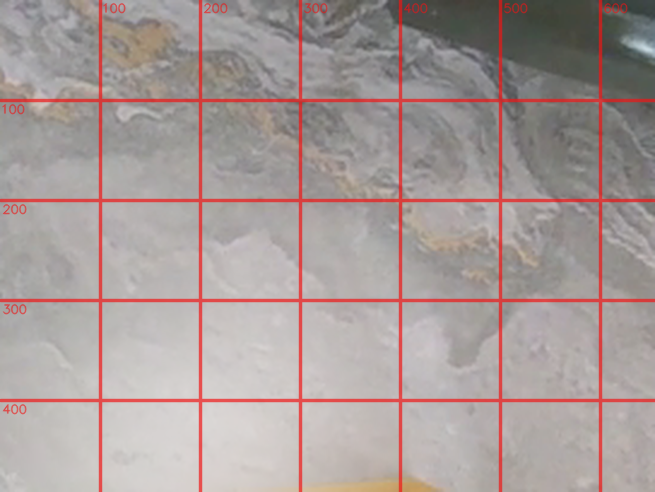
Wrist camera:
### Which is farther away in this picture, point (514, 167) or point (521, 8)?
point (514, 167)

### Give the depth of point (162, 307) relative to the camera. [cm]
10.4

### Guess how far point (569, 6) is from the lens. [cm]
8.2

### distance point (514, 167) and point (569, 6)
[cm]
3.6

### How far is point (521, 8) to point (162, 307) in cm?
4.9

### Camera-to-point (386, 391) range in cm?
11.0

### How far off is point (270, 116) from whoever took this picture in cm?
10.9

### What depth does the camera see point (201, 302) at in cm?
10.5

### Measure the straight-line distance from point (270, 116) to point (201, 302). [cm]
2.3

